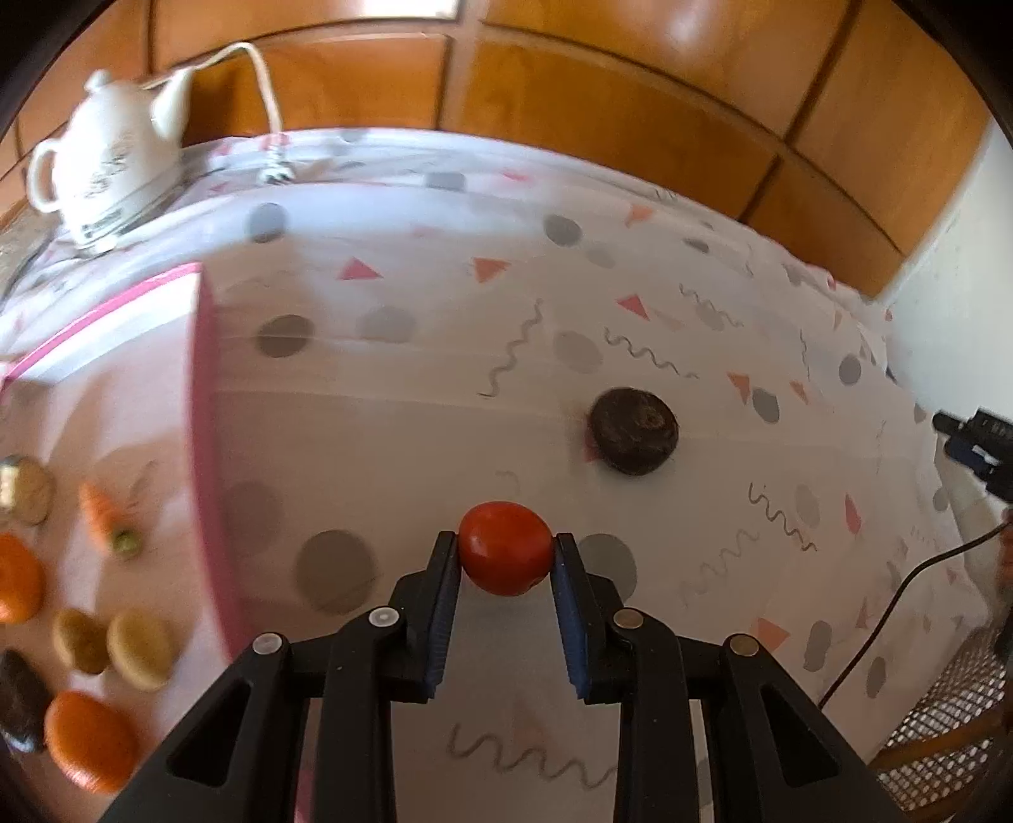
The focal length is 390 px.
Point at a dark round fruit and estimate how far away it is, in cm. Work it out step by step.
Position in the image: (634, 431)
Opposite edges: (597, 398), (665, 461)
Span in pixels = √((665 − 597)² + (461 − 398)²) = 93 px
Actual span ≈ 4.1 cm
Depth = focal length × actual span / span in pixels = 390 × 4.1 / 93 = 17.2 cm
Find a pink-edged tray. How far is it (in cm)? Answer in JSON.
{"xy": [206, 456], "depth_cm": 11.5}
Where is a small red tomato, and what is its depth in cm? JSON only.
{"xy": [505, 548], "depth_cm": 10.1}
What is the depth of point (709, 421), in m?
0.204
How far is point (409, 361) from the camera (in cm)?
17.5
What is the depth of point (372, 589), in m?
0.121
